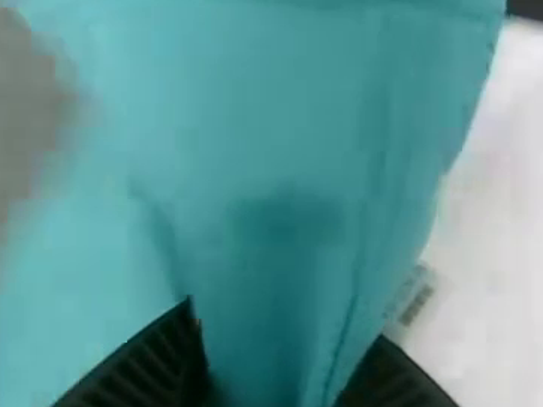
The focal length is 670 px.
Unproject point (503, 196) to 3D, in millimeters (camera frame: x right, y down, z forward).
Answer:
(61, -2, 174)

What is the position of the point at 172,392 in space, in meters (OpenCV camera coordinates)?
(-0.015, 0.028, 0.102)

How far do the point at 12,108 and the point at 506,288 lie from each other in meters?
0.178

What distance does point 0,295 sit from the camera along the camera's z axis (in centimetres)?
23.4

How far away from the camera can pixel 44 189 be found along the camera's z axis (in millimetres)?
241

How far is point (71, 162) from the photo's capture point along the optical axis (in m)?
0.241

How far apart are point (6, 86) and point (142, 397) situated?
0.588ft

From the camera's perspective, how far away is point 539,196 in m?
0.172

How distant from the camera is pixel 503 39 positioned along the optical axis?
17.6cm

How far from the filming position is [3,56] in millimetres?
248

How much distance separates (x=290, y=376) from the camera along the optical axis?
11.7 centimetres

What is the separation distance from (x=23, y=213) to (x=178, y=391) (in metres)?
0.159

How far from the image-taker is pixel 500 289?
0.567 ft

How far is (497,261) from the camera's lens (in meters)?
0.173

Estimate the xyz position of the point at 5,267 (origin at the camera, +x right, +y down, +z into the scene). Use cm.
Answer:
(-9.1, 2.2, 23.8)
